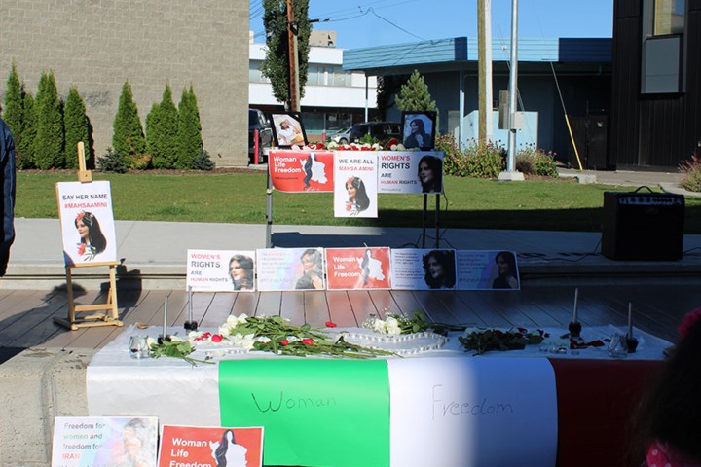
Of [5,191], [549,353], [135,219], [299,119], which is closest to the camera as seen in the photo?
[5,191]

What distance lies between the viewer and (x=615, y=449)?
479cm

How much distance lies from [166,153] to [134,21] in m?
3.88

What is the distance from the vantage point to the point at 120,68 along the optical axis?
2550 centimetres

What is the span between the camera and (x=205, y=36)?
2635 cm

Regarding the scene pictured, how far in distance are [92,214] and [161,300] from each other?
4.59 ft

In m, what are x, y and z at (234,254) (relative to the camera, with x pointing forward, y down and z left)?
(8.55, 0.20, 1.11)

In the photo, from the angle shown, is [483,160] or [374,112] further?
[374,112]

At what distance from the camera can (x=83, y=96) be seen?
2514 cm

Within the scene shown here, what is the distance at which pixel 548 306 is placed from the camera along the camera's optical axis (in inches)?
318

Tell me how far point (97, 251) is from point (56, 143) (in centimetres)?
1808

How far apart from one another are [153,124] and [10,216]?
21.9 meters

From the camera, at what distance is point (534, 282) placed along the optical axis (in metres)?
9.09

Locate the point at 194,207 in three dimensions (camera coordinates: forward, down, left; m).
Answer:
(14.92, -0.43, 2.62)

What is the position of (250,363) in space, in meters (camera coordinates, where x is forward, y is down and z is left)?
(4.79, 0.69, 0.53)

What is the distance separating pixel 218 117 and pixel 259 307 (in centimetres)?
1976

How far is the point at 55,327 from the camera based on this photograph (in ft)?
23.3

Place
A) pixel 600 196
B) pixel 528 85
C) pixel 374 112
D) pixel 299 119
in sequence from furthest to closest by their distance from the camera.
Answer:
pixel 374 112, pixel 528 85, pixel 600 196, pixel 299 119

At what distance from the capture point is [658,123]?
1111 inches

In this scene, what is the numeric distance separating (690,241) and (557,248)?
2.00m

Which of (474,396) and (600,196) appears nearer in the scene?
(474,396)

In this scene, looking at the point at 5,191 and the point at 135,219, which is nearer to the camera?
the point at 5,191

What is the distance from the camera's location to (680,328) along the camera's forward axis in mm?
2702
